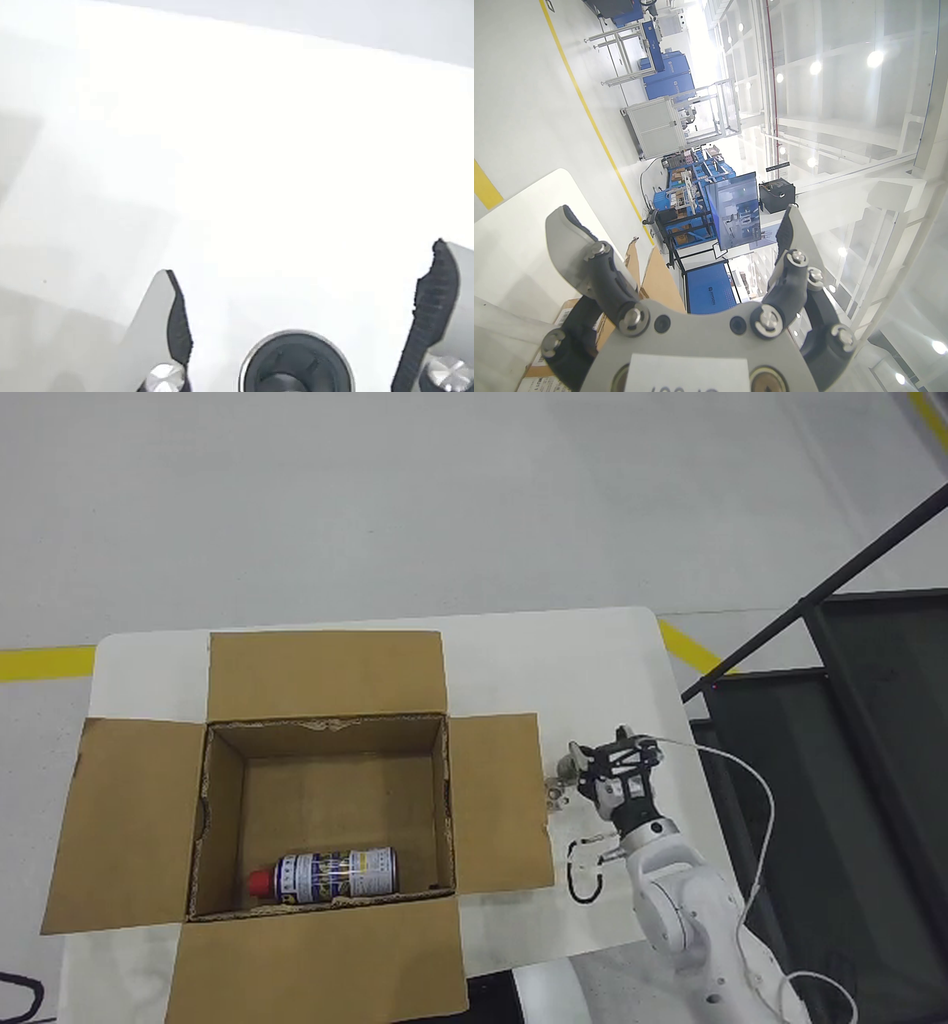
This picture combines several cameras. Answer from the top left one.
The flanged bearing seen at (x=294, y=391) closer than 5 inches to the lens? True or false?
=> false
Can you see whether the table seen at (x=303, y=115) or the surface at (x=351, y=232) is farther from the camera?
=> the table seen at (x=303, y=115)
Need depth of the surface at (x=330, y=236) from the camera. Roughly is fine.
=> 11 inches
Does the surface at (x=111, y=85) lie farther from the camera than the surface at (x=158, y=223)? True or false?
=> true
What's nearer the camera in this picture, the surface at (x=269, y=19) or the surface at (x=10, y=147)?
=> the surface at (x=10, y=147)
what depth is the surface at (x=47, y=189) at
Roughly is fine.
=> 12 inches
